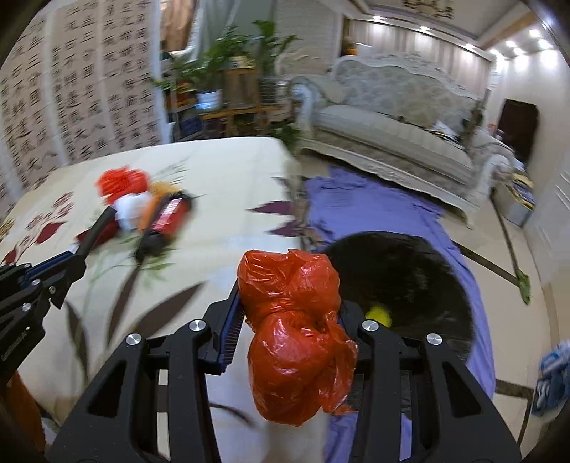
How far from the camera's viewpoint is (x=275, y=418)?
0.064 meters

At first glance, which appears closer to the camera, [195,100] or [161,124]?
[161,124]

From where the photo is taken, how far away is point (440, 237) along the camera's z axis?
1.139 m

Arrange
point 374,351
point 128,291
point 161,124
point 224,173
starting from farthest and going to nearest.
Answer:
point 161,124
point 224,173
point 128,291
point 374,351

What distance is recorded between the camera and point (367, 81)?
1642 mm

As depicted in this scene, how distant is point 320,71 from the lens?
10.200ft

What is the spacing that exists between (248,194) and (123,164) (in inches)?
12.46

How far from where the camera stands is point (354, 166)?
5.561 ft

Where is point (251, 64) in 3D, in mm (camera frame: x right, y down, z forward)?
(-214, -1047, 1093)

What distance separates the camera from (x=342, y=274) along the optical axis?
0.337m

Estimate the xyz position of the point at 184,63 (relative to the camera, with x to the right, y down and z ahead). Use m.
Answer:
(-0.644, -1.059, 0.988)

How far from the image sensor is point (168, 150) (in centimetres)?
39.4

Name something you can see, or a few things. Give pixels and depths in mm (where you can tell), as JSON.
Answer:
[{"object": "sofa", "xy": [392, 135], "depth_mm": 1279}, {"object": "black trash bag", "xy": [402, 281], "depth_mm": 343}, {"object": "purple sheet", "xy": [356, 206], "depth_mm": 1307}, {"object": "crumpled red plastic bag", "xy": [295, 335], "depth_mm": 71}, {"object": "calligraphy screen", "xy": [71, 89]}]

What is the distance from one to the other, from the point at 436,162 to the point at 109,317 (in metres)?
1.669

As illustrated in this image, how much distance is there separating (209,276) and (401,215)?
1361 millimetres

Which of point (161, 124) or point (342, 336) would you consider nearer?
point (342, 336)

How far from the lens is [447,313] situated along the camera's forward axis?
0.255 meters

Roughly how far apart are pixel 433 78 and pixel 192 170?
2270 mm
